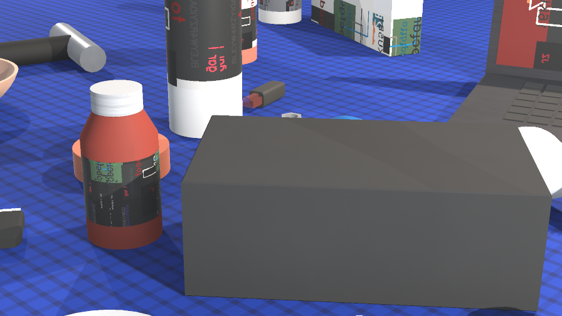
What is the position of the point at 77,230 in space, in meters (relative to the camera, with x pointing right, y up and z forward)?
(-0.127, -0.045, 0.564)

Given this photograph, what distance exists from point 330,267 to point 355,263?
0.044 ft

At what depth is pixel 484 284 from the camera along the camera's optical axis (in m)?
0.473

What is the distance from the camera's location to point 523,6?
2.731 feet

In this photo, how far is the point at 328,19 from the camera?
3.476 feet

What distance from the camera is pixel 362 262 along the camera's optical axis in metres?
0.474

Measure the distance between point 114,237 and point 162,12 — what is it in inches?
25.45

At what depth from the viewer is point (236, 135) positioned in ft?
1.738

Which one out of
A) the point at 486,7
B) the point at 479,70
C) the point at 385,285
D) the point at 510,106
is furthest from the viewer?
the point at 486,7

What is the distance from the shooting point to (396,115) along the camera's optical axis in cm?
77.5

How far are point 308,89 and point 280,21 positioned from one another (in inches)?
10.38

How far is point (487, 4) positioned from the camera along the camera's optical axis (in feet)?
3.930

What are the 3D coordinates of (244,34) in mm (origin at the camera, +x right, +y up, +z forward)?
(-37, 124, 909)

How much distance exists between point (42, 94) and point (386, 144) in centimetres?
41.3

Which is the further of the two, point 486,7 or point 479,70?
point 486,7

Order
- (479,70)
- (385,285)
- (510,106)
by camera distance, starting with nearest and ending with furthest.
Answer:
(385,285), (510,106), (479,70)

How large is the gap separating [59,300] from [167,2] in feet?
0.944

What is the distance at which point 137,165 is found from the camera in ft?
1.721

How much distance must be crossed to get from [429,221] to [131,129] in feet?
0.586

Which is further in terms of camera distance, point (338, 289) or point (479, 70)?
point (479, 70)

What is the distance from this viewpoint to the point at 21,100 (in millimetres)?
805

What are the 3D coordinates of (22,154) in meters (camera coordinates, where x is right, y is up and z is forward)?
(-0.195, 0.003, 0.683)
